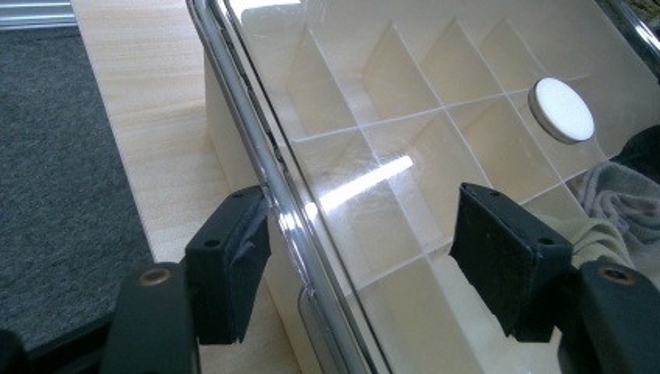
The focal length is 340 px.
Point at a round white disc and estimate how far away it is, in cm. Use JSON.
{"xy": [562, 109], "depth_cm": 15.8}
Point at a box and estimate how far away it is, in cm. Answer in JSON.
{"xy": [405, 117], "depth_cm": 17.1}
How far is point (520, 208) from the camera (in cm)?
8.4
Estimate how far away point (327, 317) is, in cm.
8.6
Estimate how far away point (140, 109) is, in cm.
17.5
